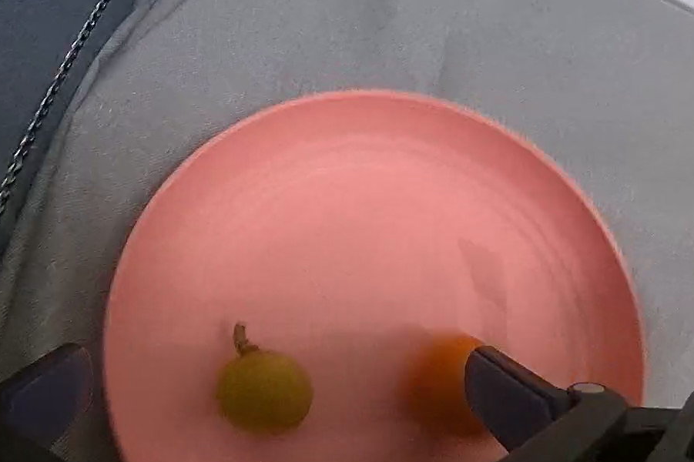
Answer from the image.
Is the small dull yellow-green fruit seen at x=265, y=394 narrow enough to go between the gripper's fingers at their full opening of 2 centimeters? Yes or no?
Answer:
No
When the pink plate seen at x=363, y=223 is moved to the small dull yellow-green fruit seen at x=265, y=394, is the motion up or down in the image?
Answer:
Down
